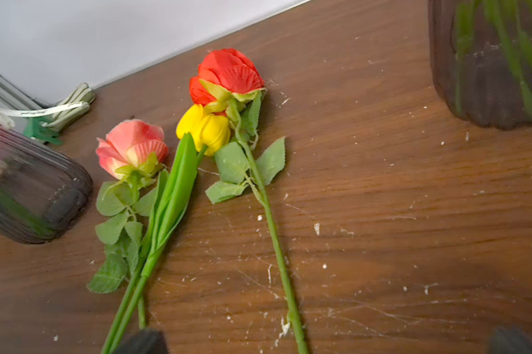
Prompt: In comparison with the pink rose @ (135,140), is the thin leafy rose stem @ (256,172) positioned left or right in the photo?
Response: Right.

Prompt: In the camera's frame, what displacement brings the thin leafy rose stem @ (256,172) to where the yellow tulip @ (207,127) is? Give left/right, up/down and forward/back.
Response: Left: 0.058m, up: 0.042m and forward: 0.048m.

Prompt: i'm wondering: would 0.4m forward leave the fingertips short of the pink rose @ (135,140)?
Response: Nope.

